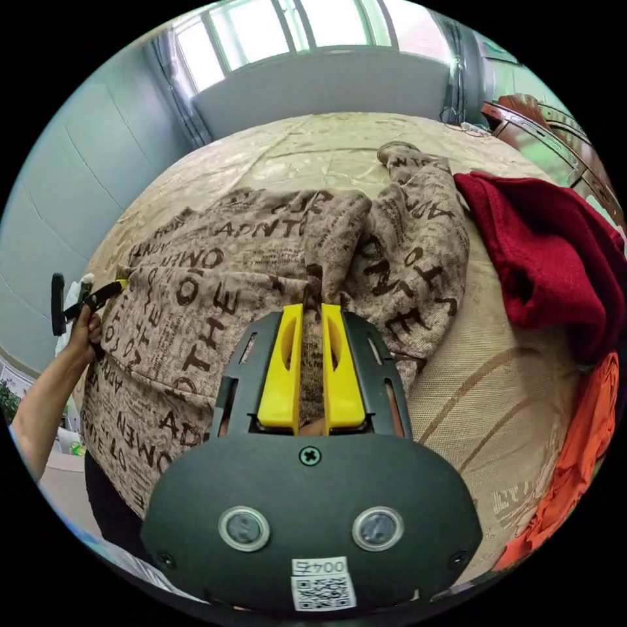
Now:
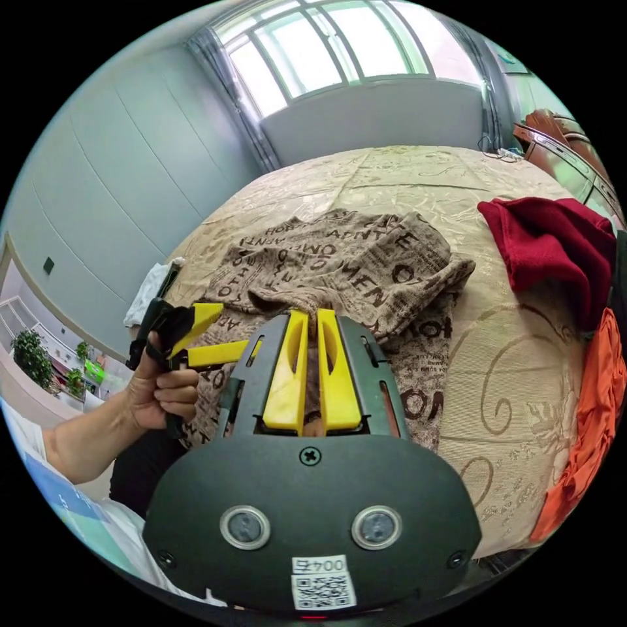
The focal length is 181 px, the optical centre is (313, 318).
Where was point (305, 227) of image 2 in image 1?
[194, 223]
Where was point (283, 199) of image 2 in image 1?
[190, 182]
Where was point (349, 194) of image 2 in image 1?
[264, 166]
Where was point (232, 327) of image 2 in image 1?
[117, 390]
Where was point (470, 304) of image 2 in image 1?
[445, 363]
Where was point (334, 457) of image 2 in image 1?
on the gripper
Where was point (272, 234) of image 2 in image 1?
[160, 236]
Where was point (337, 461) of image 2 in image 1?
on the gripper
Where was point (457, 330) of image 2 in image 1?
[417, 419]
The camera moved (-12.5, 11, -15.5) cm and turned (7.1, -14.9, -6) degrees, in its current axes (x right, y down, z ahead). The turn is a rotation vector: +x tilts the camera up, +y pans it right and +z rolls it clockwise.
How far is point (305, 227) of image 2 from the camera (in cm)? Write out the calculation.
Match in image 1: (194, 223)
Lens distortion: too large to triangulate
Estimated depth: about 55.4 cm
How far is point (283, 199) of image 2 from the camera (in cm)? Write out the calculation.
Match in image 1: (190, 182)
Lens distortion: too large to triangulate
Estimated depth: about 84.6 cm
